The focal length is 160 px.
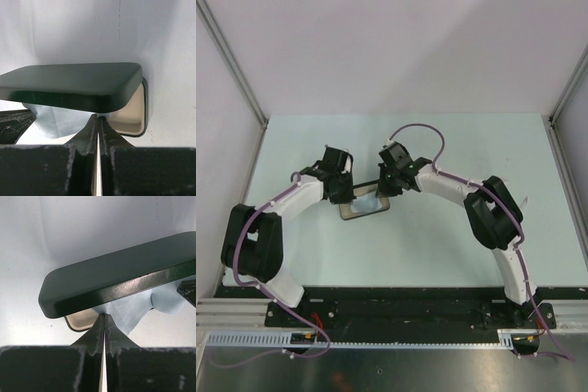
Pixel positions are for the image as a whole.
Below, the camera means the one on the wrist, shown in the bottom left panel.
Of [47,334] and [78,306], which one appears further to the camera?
[47,334]

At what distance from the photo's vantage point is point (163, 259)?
4.74 inches

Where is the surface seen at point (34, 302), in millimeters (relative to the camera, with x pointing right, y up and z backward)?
(-75, -10, -190)

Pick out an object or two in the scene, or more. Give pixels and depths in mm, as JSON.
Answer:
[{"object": "half-open black case", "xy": [138, 266], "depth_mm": 122}]

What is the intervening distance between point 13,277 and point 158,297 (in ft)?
0.525

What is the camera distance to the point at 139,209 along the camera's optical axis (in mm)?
169

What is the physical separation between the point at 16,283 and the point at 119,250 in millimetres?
120

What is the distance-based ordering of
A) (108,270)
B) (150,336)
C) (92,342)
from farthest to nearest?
1. (150,336)
2. (108,270)
3. (92,342)

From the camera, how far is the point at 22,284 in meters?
0.182

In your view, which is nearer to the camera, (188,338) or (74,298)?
(74,298)

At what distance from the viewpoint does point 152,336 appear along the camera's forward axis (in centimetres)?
23.2

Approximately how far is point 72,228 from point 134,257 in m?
0.073

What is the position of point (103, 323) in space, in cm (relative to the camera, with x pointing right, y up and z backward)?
(0.4, -2.1, -11.7)

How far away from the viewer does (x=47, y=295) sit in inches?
4.62

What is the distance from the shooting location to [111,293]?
11.0cm

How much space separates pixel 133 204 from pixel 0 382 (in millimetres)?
185

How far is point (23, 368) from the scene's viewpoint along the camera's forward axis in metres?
0.032

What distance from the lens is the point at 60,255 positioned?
176 millimetres
